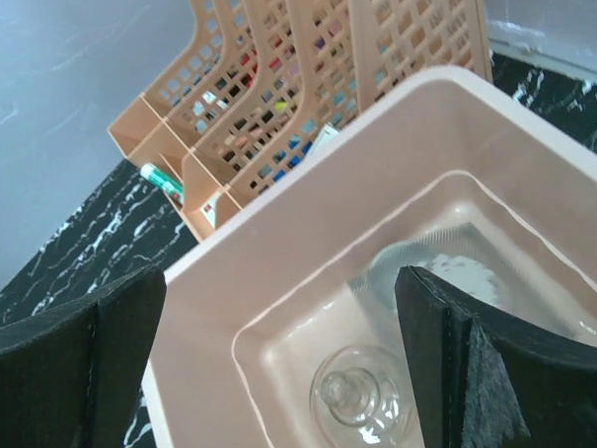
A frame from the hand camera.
The distance between the lens and the knob at (x=355, y=398) is 289 mm.
In camera coordinates, the point at (x=48, y=393) has a depth of 79 mm.
The depth of the point at (x=140, y=408) is 449 mm.
Measured from the camera, the point at (x=177, y=139) is 516 mm away.
The depth of the point at (x=273, y=79) is 461 mm.
